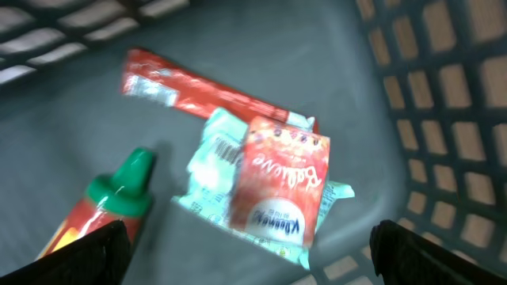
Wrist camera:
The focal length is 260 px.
### Measured only along the gripper's pointing direction, how far away from the fingertips is the crinkled pale green pouch in cm?
9

### Say whether the arm needs to shift left or right to align with the crinkled pale green pouch.
left

